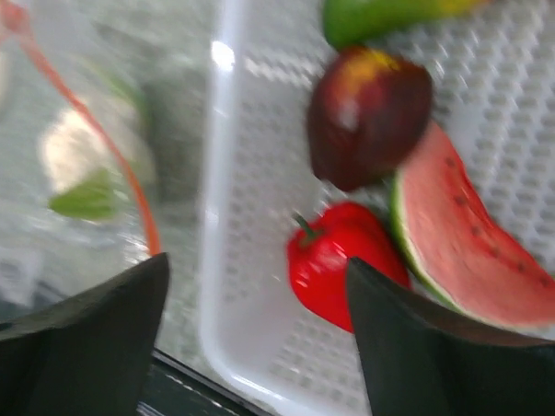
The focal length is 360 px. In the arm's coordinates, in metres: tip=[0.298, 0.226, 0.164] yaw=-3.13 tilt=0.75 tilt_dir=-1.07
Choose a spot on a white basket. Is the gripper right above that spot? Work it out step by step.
White basket: pixel (488, 59)
Where the gripper would land: (329, 210)
Gap right in the image ≈ 0.089 m
Gap up in the image ≈ 0.098 m
Image right, in the arm's axes = (cos(yaw), sin(yaw)) = (cos(-3.13), sin(-3.13)) = (-1.000, -0.012)
Image up, in the arm's axes = (-sin(yaw), cos(yaw)) = (0.012, -1.000)
Move = gap right × image right + gap up × image up = 0.089 × (-1.000, -0.012) + 0.098 × (0.012, -1.000) = (-0.088, -0.099) m
Target = tip + move = (0.298, 0.226) + (-0.088, -0.099) = (0.210, 0.127) m
Length of the move = √((-0.088)² + (-0.099)²) = 0.132 m
Lined up (within 0.02 m)? 0.132 ≥ 0.02, so no
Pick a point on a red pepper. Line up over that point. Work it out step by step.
Red pepper: pixel (347, 232)
Where the gripper would land: (329, 210)
Gap right in the image ≈ 0.018 m
Gap up in the image ≈ -0.008 m
Image right, in the arm's axes = (cos(yaw), sin(yaw)) = (cos(-3.13), sin(-3.13)) = (-1.000, -0.012)
Image up, in the arm's axes = (-sin(yaw), cos(yaw)) = (0.012, -1.000)
Move = gap right × image right + gap up × image up = 0.018 × (-1.000, -0.012) + (-0.008) × (0.012, -1.000) = (-0.018, 0.008) m
Target = tip + move = (0.298, 0.226) + (-0.018, 0.008) = (0.280, 0.234) m
Length of the move = √((-0.018)² + 0.008²) = 0.01970 m
Lined up before the move (within 0.02 m)? 0.01970 < 0.02, so yes
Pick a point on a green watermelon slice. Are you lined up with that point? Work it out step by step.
Green watermelon slice: pixel (468, 261)
Where the gripper would land: (329, 210)
Gap right in the image ≈ 0.089 m
Gap up in the image ≈ -0.027 m
Image right, in the arm's axes = (cos(yaw), sin(yaw)) = (cos(-3.13), sin(-3.13)) = (-1.000, -0.012)
Image up, in the arm's axes = (-sin(yaw), cos(yaw)) = (0.012, -1.000)
Move = gap right × image right + gap up × image up = 0.089 × (-1.000, -0.012) + (-0.027) × (0.012, -1.000) = (-0.089, 0.026) m
Target = tip + move = (0.298, 0.226) + (-0.089, 0.026) = (0.209, 0.252) m
Length of the move = √((-0.089)² + 0.026²) = 0.093 m
Lined up (within 0.02 m)? 0.093 ≥ 0.02, so no
